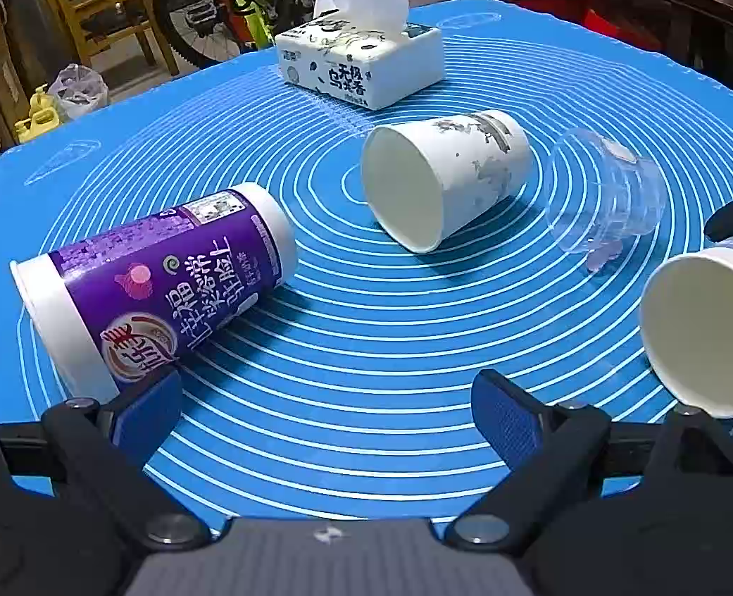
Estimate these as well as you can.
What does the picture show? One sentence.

A gripper faces a blue surface with white curved lines, where several cups lie on their sides near a tissue box.

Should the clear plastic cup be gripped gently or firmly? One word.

Gently

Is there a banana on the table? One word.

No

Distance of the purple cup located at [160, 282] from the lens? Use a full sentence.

The camera is separated from the purple cup located at [160, 282] by 0.203 m.

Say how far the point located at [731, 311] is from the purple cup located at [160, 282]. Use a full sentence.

distance from the point located at [731, 311] to the purple cup located at [160, 282] is roughly 0.218 m

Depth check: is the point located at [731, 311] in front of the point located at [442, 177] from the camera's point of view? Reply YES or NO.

YES

